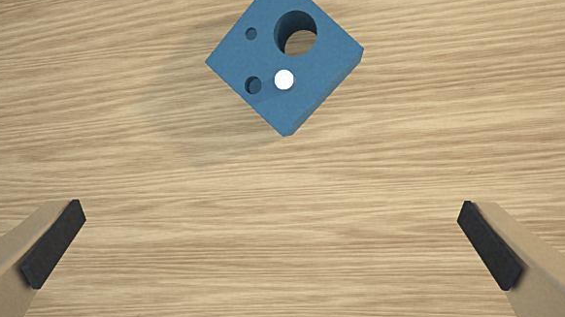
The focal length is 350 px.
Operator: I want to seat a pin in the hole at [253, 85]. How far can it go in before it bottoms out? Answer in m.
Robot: ~0.013 metres
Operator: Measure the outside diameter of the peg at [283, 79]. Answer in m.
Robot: ~0.012 metres
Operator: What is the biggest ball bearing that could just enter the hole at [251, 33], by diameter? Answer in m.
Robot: ~0.008 metres
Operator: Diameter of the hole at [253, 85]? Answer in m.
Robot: ~0.012 metres
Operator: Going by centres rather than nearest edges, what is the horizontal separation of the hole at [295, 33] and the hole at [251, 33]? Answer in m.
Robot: ~0.030 metres
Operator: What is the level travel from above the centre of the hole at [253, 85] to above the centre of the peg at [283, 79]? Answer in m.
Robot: ~0.024 metres
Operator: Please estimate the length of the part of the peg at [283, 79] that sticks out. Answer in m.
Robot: ~0.015 metres
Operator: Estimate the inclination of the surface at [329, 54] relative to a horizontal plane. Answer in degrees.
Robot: ~0°
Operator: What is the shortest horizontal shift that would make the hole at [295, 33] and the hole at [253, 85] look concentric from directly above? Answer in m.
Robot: ~0.043 metres
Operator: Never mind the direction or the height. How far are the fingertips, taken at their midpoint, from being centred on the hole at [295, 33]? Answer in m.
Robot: ~0.084 metres
